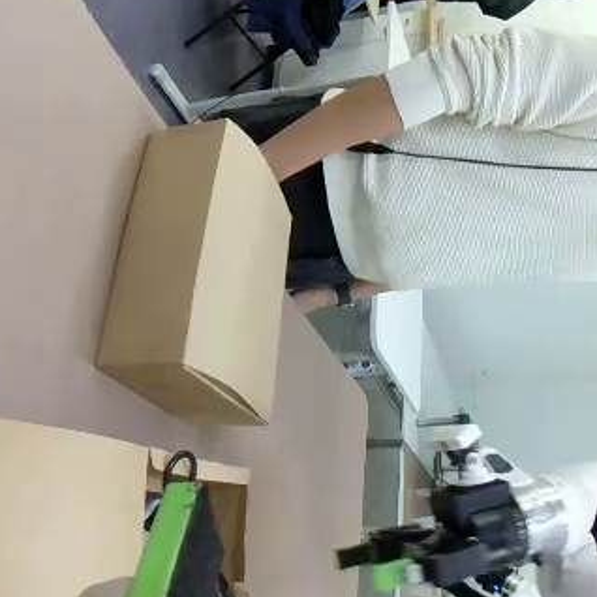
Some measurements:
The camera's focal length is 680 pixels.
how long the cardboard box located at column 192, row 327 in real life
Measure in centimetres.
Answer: 27.6 centimetres.
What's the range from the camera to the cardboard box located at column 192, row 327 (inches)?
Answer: 20.6 inches.
